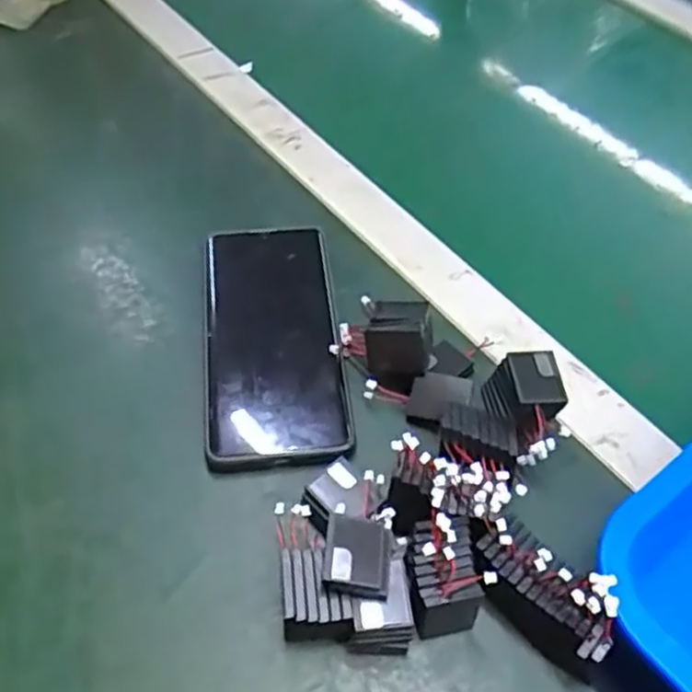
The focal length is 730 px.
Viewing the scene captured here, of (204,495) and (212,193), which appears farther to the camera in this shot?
(212,193)

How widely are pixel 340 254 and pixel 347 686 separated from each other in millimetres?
253

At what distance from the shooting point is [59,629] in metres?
0.32

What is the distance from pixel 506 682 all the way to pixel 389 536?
0.08 meters

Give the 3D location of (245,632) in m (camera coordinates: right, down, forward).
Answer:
(-0.044, 0.126, 0.323)

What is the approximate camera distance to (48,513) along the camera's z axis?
0.35m

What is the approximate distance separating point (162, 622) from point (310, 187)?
30.0 cm

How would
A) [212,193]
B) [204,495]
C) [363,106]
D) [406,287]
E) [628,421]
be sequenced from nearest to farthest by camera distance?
[204,495] < [628,421] < [406,287] < [212,193] < [363,106]

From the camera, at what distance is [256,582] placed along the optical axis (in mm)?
338

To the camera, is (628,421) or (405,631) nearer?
(405,631)

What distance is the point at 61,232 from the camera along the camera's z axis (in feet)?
1.67

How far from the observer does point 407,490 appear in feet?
1.09

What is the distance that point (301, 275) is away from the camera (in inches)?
17.37

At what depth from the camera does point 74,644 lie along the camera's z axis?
12.54 inches

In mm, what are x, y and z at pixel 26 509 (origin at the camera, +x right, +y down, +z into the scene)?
(-155, 79, 356)

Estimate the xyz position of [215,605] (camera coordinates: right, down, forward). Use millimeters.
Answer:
(-59, 117, 331)

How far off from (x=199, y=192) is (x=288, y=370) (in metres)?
0.19

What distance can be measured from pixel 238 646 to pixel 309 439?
0.10 metres

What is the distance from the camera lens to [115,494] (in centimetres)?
36.2

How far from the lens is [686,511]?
0.36m

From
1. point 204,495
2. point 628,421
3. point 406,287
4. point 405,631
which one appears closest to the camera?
point 405,631

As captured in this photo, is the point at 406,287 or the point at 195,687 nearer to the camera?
the point at 195,687

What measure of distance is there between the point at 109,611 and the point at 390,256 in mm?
267
